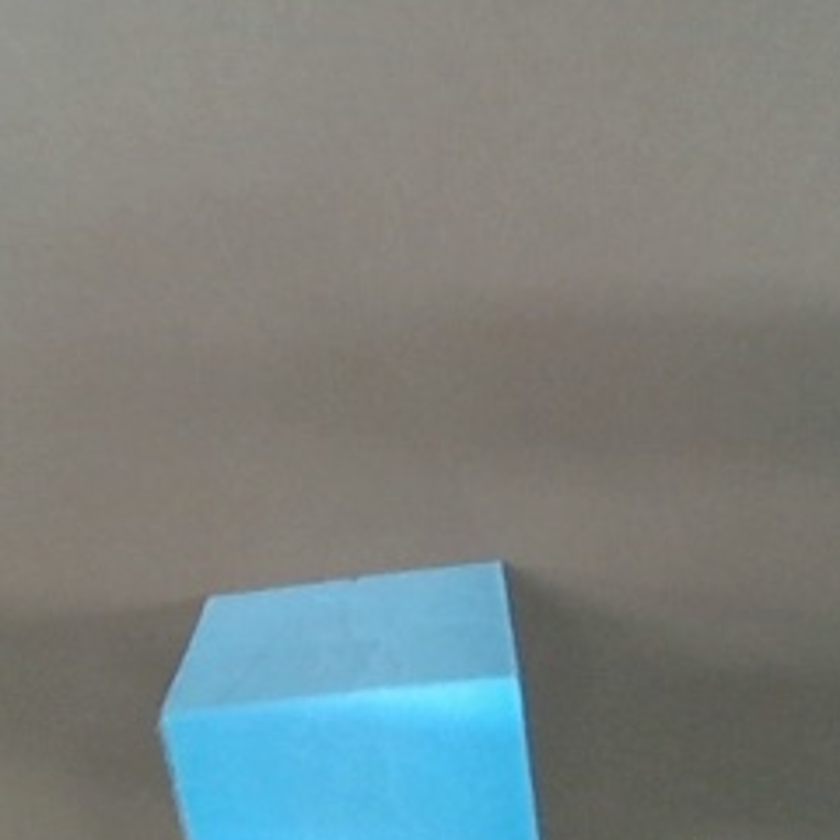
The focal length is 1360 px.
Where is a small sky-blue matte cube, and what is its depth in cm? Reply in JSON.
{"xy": [365, 789], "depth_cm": 22.3}
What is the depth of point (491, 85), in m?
0.260
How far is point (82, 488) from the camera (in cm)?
28.1
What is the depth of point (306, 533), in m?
0.281
